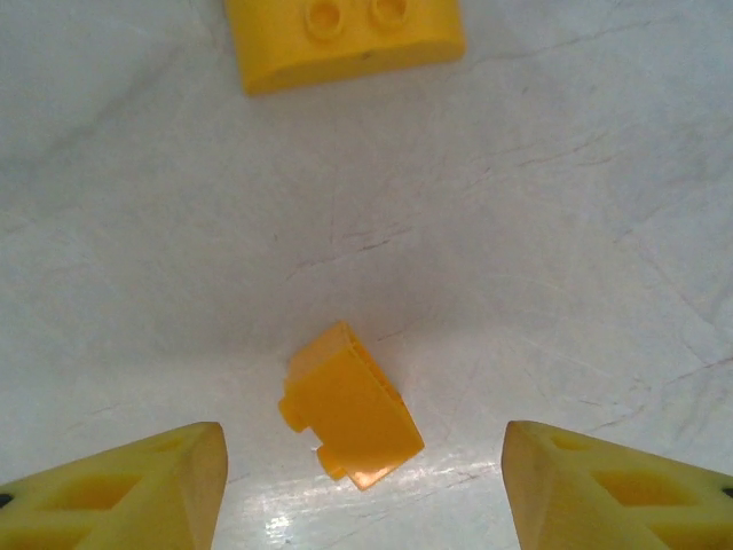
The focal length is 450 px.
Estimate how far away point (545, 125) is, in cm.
13.4
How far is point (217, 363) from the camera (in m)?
0.131
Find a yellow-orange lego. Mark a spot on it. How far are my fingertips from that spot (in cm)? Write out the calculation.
Where the fingertips would meet: at (363, 446), depth ≈ 9.3 cm
Yellow-orange lego: at (291, 42), depth ≈ 10.8 cm
Forward = object depth - fingertip depth = 10.8 - 9.3 = 1.5 cm
Right of the fingertips ≈ -1.7 cm
Down from the fingertips ≈ -9.1 cm
Straight-line distance = √(forward² + right² + down²) = √(1.5² + (-1.7)² + (-9.1)²) = 9.4 cm
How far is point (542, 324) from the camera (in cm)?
14.0
